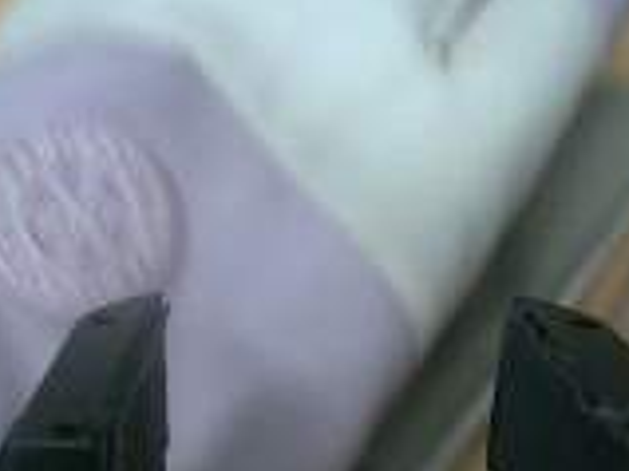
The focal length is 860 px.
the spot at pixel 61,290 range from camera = 10 cm
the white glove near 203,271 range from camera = 11 cm
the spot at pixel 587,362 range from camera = 8 cm
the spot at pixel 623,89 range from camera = 20 cm
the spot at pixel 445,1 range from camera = 14 cm
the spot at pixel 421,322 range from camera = 12 cm
